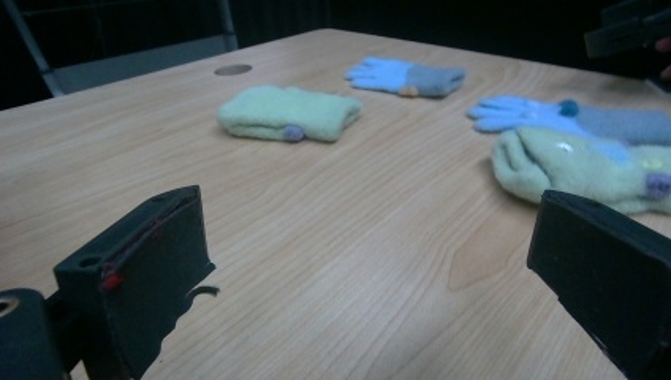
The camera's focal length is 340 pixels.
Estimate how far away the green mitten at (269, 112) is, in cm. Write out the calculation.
Physical size ≈ 11.8 cm
Endpoints: (219, 111), (358, 115)
Size in pixels = √((358 − 219)² + (115 − 111)²) = 139 px
Distance from the camera = focal length × physical size ÷ size in pixels = 340 × 11.8 ÷ 139 = 28.9 cm
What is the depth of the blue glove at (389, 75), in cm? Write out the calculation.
Physical size ≈ 12.7 cm
Endpoints: (349, 70), (459, 86)
Size in pixels = √((459 − 349)² + (86 − 70)²) = 111 px
Distance from the camera = focal length × physical size ÷ size in pixels = 340 × 12.7 ÷ 111 = 38.9 cm
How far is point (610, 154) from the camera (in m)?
0.199
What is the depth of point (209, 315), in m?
0.152
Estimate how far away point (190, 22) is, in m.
1.579
